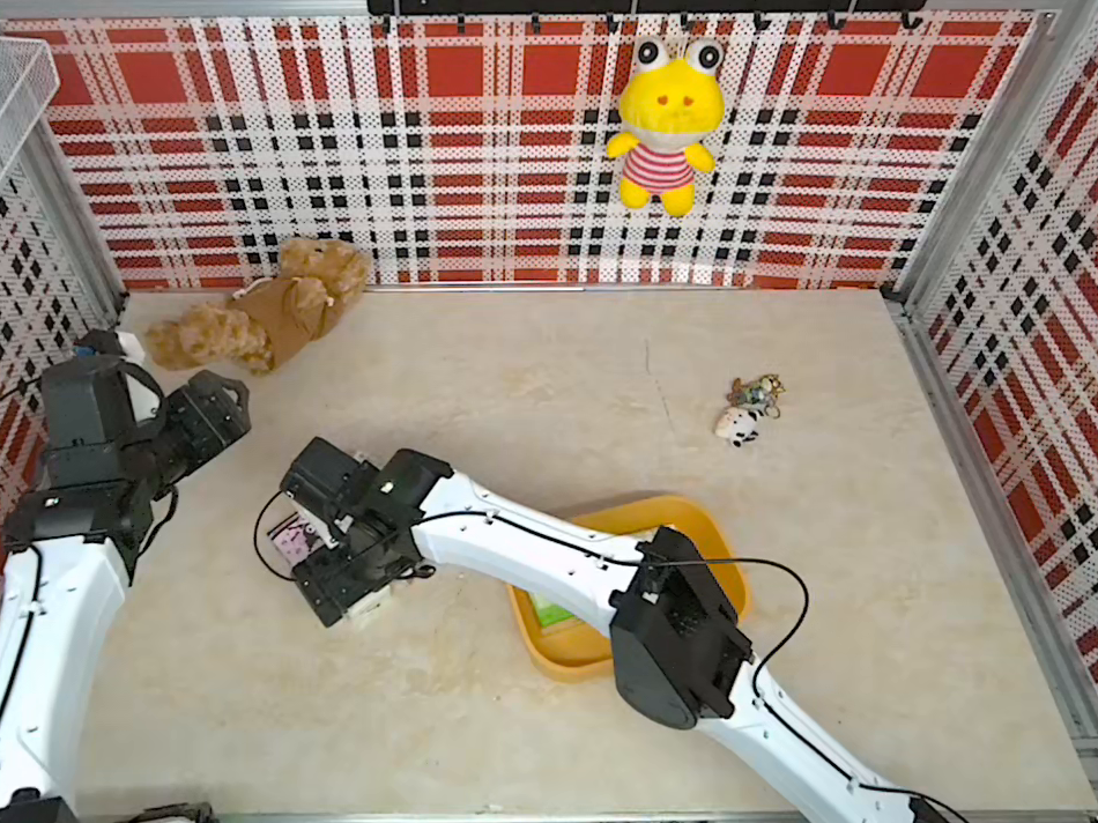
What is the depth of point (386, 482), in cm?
69.7
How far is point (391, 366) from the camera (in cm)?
115.1
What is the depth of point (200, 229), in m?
1.209
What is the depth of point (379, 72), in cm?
101.2
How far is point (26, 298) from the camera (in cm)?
107.2
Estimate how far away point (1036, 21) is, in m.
0.956
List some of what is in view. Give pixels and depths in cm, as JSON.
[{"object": "brown teddy bear plush", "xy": [259, 325], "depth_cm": 107.4}, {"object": "white black cow plush", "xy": [740, 427], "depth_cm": 106.4}, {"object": "yellow frog plush striped shirt", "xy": [670, 101], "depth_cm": 92.8}, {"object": "fox figure keychain", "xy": [768, 392], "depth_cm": 110.2}, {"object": "black hook rail", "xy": [458, 1], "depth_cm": 89.6}]
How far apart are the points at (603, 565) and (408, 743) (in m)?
0.367
